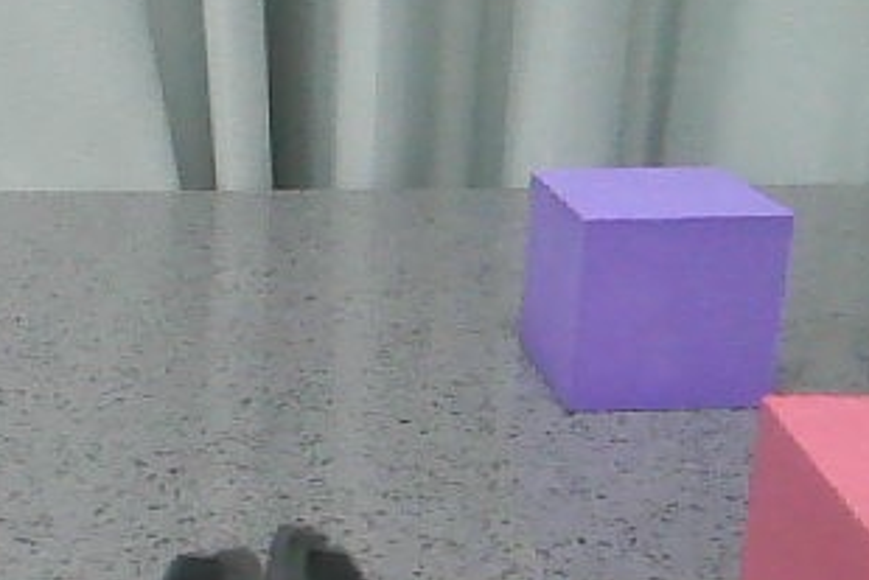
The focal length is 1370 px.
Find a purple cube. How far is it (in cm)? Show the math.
Location: (657, 261)
Edges: (525, 288), (783, 288)
Apparent span = 783 - 525 = 258 px
Actual span ≈ 8.0 cm
Distance from the camera = focal length × actual span / apparent span = 1370 × 8.0 / 258 = 42.5 cm
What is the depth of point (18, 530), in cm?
33.9
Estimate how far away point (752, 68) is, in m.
0.66
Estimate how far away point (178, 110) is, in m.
0.67
